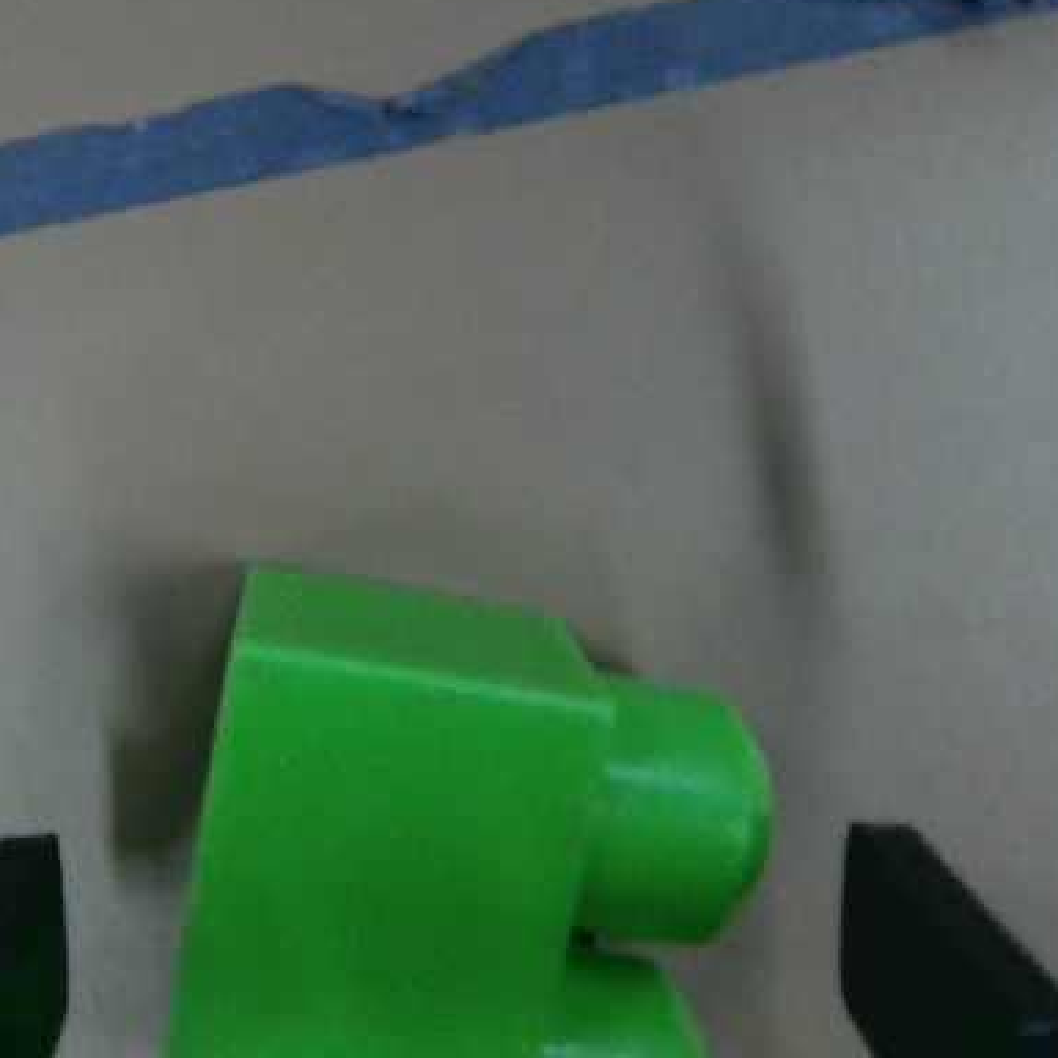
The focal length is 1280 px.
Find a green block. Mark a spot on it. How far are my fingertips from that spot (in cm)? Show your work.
Where the fingertips would meet: at (445, 858), depth ≈ 16.0 cm
Green block: at (430, 842), depth ≈ 12.1 cm
Forward = object depth - fingertip depth = 12.1 - 16.0 = -3.9 cm
Right of the fingertips ≈ -0.4 cm
Down from the fingertips ≈ -1.6 cm
Straight-line distance = √(forward² + right² + down²) = √((-3.9)² + (-0.4)² + (-1.6)²) = 4.2 cm
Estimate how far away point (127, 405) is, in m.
0.151
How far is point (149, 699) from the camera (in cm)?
15.5
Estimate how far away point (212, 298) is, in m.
0.149
